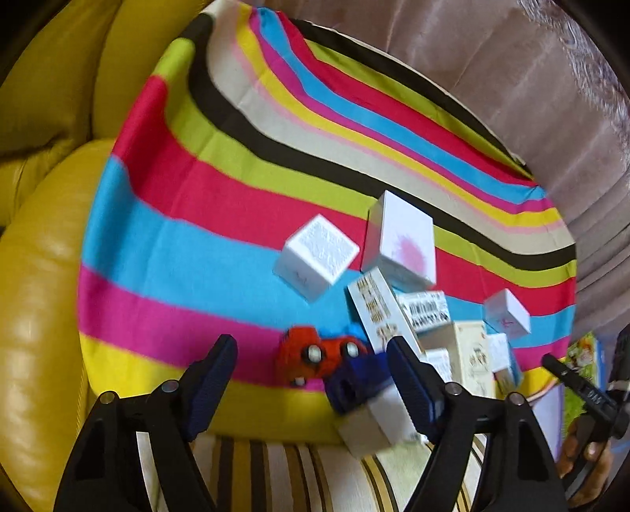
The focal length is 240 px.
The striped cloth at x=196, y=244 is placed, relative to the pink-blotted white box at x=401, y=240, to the left in this shot.
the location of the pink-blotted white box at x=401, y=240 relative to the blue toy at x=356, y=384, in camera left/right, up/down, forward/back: 5.6 centimetres right, 9.1 centimetres up and 8.2 centimetres forward
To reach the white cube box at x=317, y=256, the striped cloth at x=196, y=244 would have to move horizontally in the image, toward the right.
